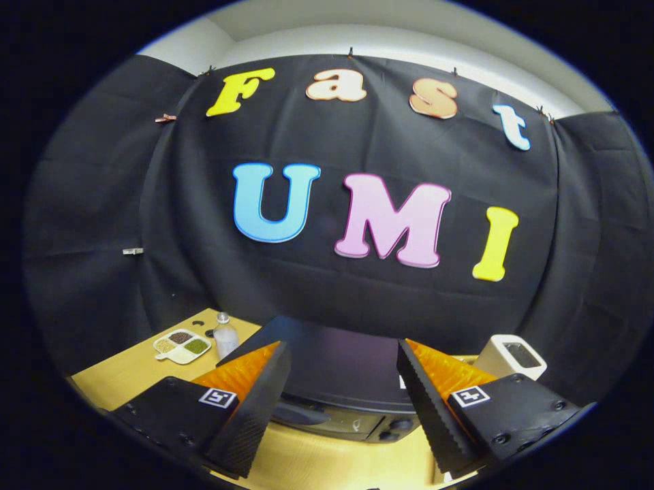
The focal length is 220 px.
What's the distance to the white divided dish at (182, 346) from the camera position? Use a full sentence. Relative to the camera, the white divided dish at (182, 346) sits at a depth of 454 mm.
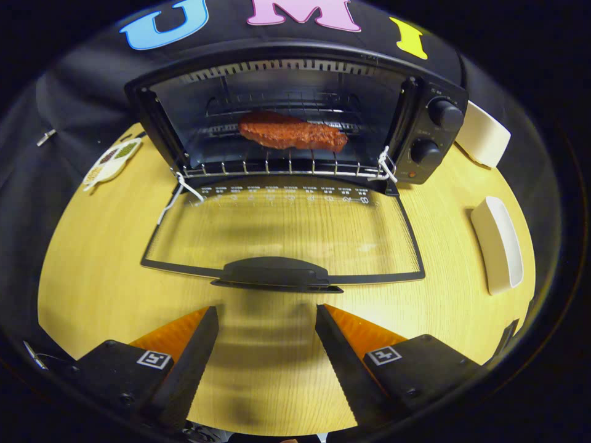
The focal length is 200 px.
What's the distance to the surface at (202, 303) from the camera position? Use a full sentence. Relative to the camera, the surface at (202, 303) sits at a depth of 175 mm.
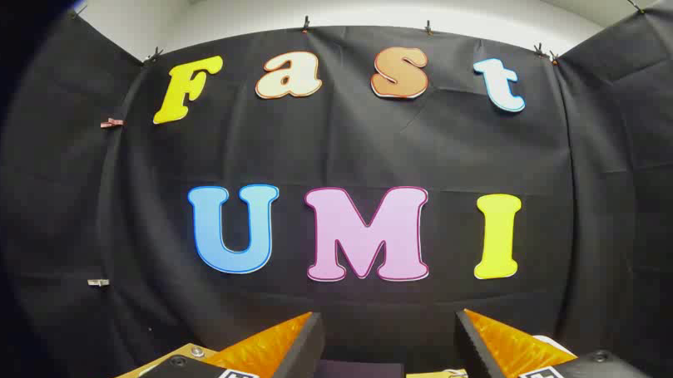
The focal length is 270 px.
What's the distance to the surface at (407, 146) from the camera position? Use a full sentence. Relative to the camera, the surface at (407, 146) sits at a depth of 796 mm.
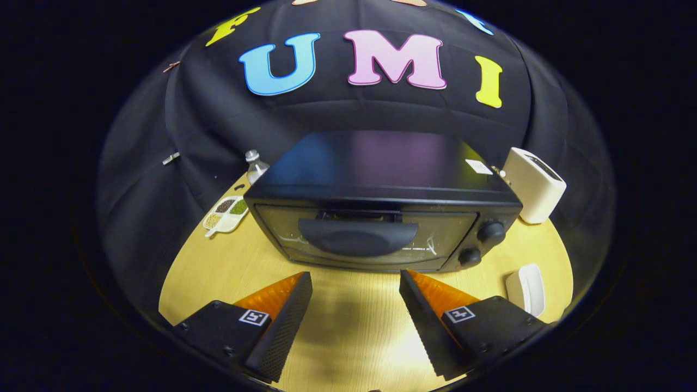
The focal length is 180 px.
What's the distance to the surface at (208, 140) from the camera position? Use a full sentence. Relative to the camera, the surface at (208, 140) sits at a depth of 612 mm.
